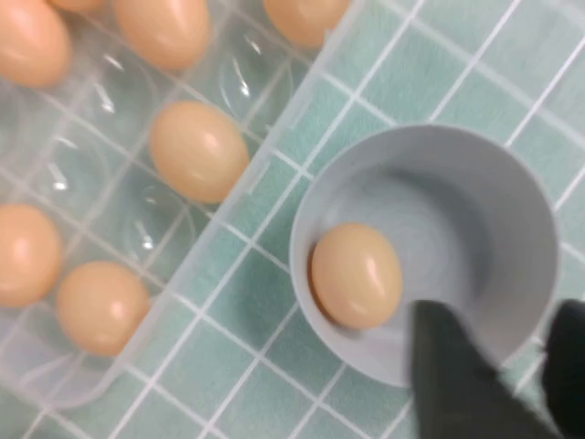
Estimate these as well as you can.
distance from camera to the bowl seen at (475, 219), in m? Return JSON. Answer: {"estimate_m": 0.290}
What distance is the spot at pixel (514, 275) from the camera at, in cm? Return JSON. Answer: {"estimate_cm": 27.8}
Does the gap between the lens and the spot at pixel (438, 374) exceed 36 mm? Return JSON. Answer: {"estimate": true}
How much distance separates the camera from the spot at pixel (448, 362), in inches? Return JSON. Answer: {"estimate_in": 3.4}
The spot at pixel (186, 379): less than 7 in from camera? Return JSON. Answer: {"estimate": false}
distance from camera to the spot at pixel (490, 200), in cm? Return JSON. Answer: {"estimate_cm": 27.9}
